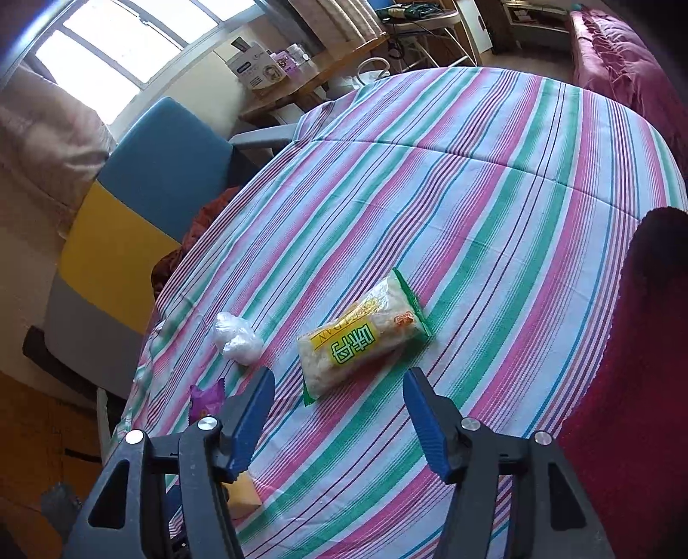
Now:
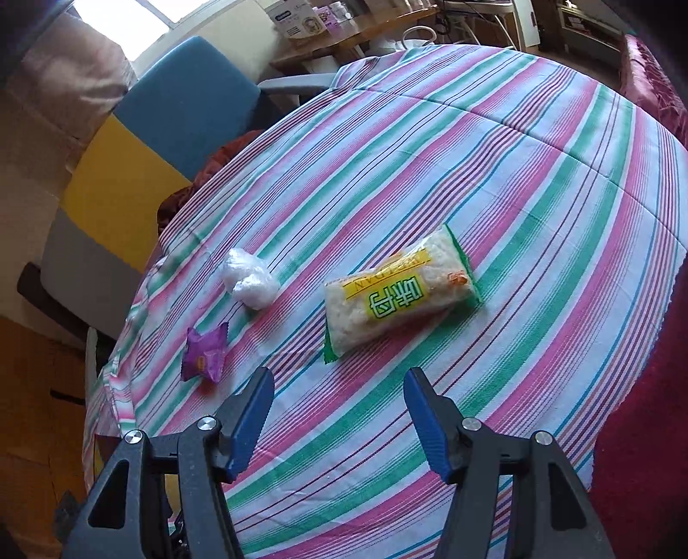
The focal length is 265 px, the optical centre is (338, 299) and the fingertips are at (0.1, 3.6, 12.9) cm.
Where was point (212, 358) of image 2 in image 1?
[213, 410]
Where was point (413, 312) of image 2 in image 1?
[369, 355]
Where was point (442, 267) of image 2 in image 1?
[390, 311]
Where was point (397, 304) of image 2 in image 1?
[354, 350]
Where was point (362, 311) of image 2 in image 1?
[327, 359]
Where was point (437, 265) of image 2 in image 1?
[386, 310]
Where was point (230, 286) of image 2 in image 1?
[220, 347]
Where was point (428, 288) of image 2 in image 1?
[378, 332]
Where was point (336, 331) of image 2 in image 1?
[310, 378]
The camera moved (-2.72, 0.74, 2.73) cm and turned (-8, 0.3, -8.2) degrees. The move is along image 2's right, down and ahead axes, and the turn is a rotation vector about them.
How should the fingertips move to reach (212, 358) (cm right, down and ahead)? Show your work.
Match in image 1: (213, 410)
Lens distortion: too large to triangulate
Depth ≈ 21.5 cm
Right of the camera ≈ -11.3 cm
Down from the camera ≈ 5.2 cm
Offset = (right, down, depth) − fingertips = (-11.3, 5.2, 21.5) − (0.1, 3.6, 12.9) = (-11.4, 1.6, 8.6) cm
Between the fingers? no
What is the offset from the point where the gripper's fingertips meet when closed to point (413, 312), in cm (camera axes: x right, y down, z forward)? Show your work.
Match in image 1: (369, 355)
Lens distortion: small
Corrected for the turn = (369, 355) rotated by (8, -0.3, 8.2) degrees = (361, 321)
Disparity in x = 361 − 413 = -52 px
Pixels from centre = 361 − 338 = 23 px
Depth = (focal length × move right − pixels from centre × move ahead) ÷ disparity = (265 × (-2.72) − 23 × 2.73) ÷ (-52) = (-720.8 − 62.79) ÷ (-52) = -783.59 ÷ (-52) = 15.1 cm
Right of the camera = (x − centre x) × depth ÷ focal length = (413 − 338) × 15.1 ÷ 265 = 4.3 cm
Down from the camera = (y − centre y) × depth ÷ focal length = (312 − 299) × 15.1 ÷ 265 = 0.7 cm
Offset = (right, down, depth) − fingertips = (4.3, 0.7, 15.1) − (0.1, 3.6, 12.9) = (4.2, -2.9, 2.2) cm
Between the fingers? no
